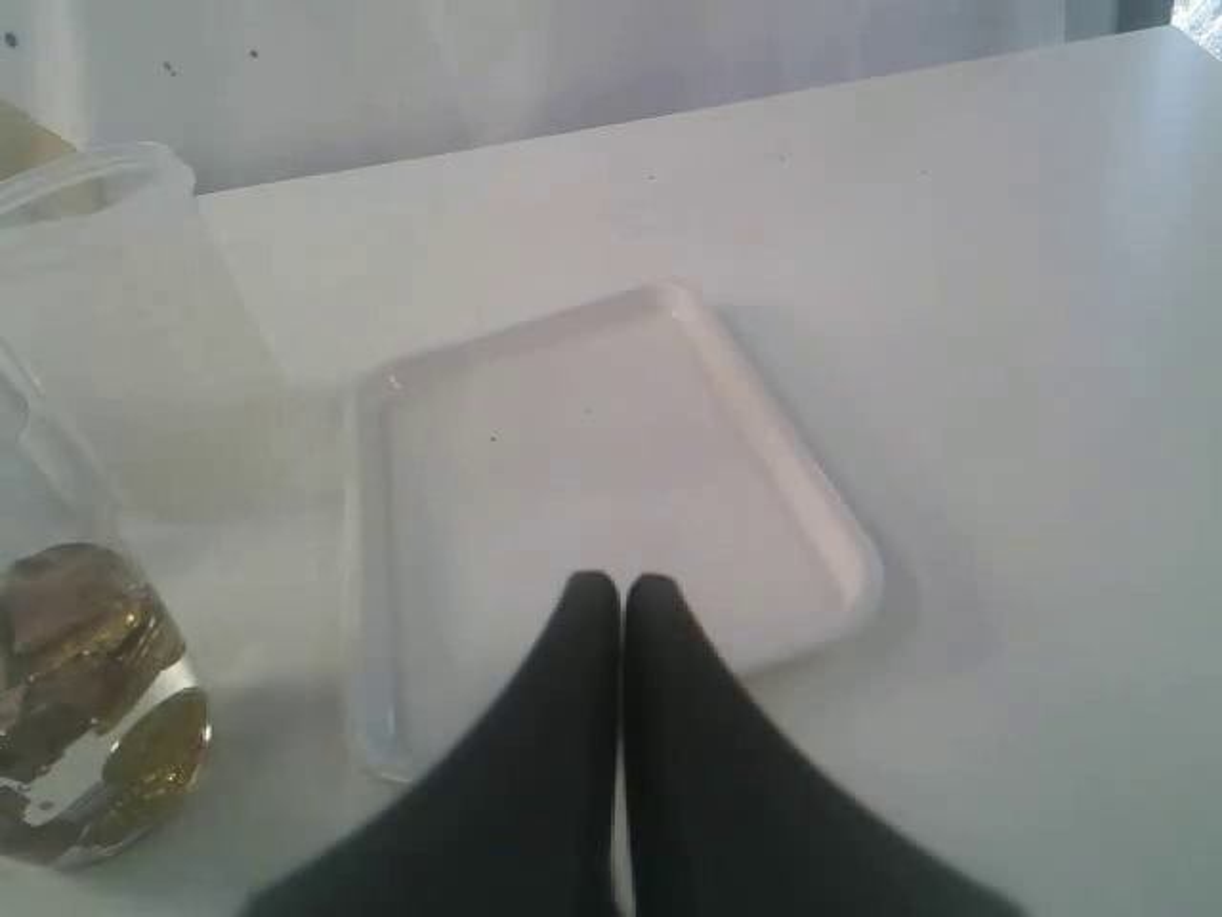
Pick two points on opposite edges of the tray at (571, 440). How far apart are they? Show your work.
Actual size ≈ 19.0 cm
Edges: (351, 585), (802, 443)
Size in pixels = √((802 - 351)² + (585 - 443)²) = 473 px
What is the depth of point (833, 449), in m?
0.395
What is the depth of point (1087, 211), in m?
0.502
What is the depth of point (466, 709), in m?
0.328
